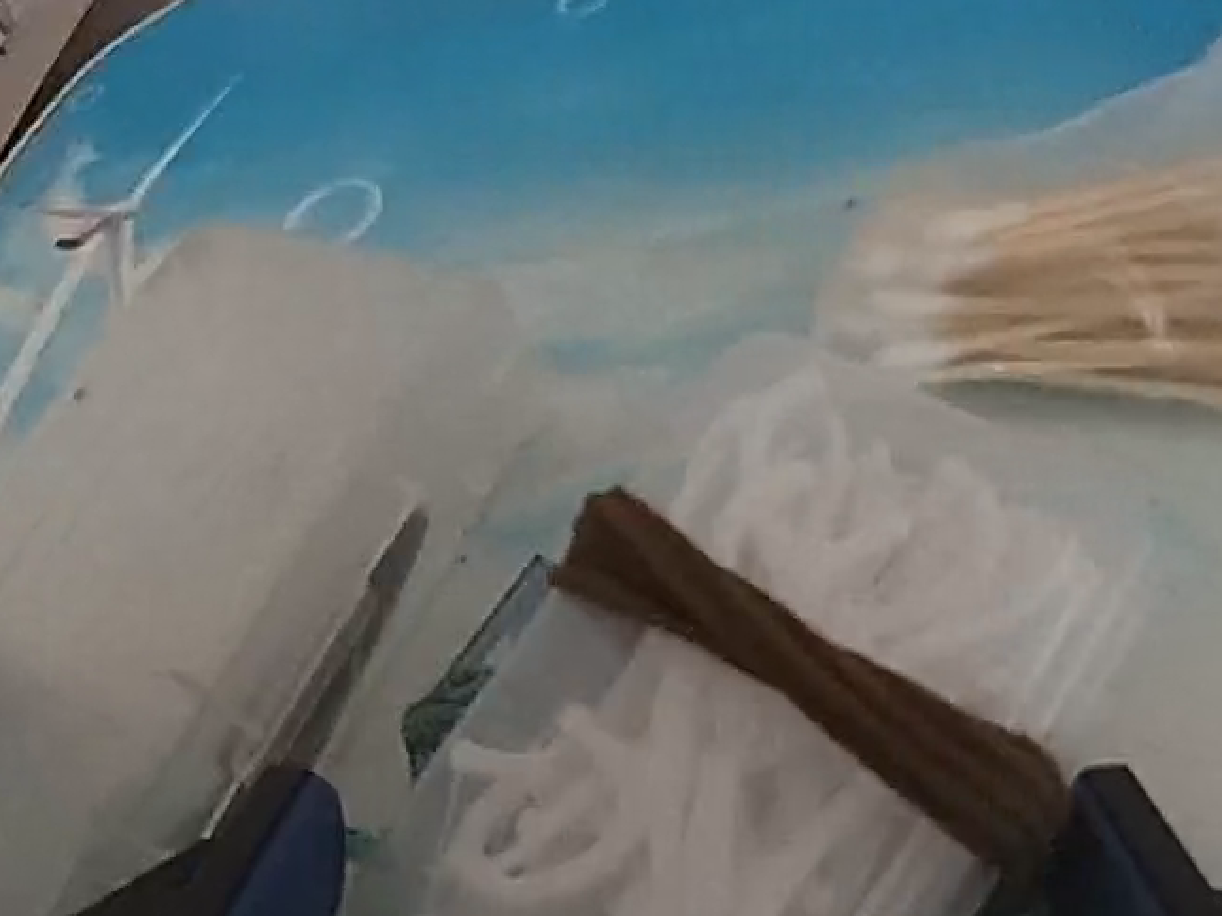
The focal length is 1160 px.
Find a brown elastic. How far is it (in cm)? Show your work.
Position in the image: (803, 671)
Edge pixels: (574, 521), (1056, 836)
Size in pixels = sqrt((1056 - 574)^2 + (836 - 521)^2) = 576 px
Real size ≈ 5.7 cm
Depth = focal length * real size / size in pixels = 1160 * 5.7 / 576 = 11.5 cm
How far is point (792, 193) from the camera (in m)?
0.19
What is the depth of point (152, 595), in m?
0.13
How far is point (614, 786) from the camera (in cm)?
11.0
